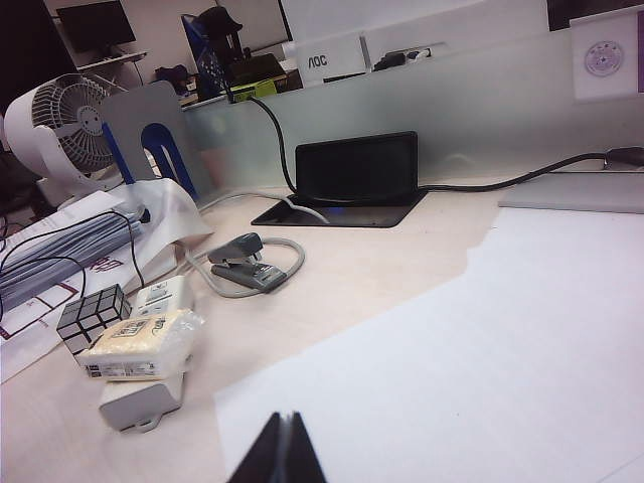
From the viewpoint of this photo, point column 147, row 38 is 3.771 m away.
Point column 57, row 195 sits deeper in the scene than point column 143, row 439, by 0.773 m.
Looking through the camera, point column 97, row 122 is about 0.975 m away.
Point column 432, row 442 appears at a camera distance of 0.281 m.
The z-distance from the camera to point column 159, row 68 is 3.867 m.
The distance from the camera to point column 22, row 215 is 1.084 m.
